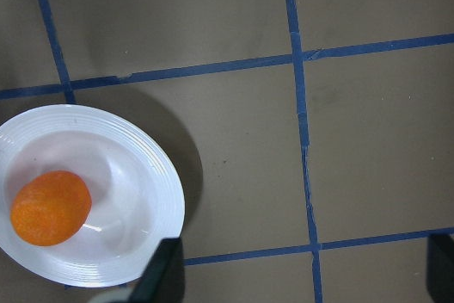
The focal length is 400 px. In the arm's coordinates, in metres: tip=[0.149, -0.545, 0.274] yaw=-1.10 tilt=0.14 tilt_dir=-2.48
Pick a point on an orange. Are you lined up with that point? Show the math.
Orange: at (52, 207)
Where the gripper would land: (277, 90)
Offset right in the image ≈ -0.227 m
Offset up in the image ≈ -0.100 m
Image right, in the arm's axes = (cos(yaw), sin(yaw)) = (cos(-1.10), sin(-1.10)) = (0.454, -0.891)
Image up, in the arm's axes = (-sin(yaw), cos(yaw)) = (0.891, 0.454)
Move = offset right × image right + offset up × image up = -0.227 × (0.454, -0.891) + (-0.100) × (0.891, 0.454) = (-0.192, 0.157) m
New position = tip + move = (0.149, -0.545) + (-0.192, 0.157) = (-0.043, -0.388) m
Length of the move = √((-0.192)² + 0.157²) = 0.248 m
Lined up (within 0.02 m)? 0.248 ≥ 0.02, so no
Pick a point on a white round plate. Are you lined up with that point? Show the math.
White round plate: at (130, 176)
Where the gripper would land: (277, 90)
Offset right in the image ≈ -0.167 m
Offset up in the image ≈ -0.095 m
Image right, in the arm's axes = (cos(yaw), sin(yaw)) = (cos(-1.10), sin(-1.10)) = (0.454, -0.891)
Image up, in the arm's axes = (-sin(yaw), cos(yaw)) = (0.891, 0.454)
Move = offset right × image right + offset up × image up = -0.167 × (0.454, -0.891) + (-0.095) × (0.891, 0.454) = (-0.160, 0.106) m
New position = tip + move = (0.149, -0.545) + (-0.160, 0.106) = (-0.011, -0.439) m
Length of the move = √((-0.160)² + 0.106²) = 0.192 m
Lined up (within 0.02 m)? 0.192 ≥ 0.02, so no
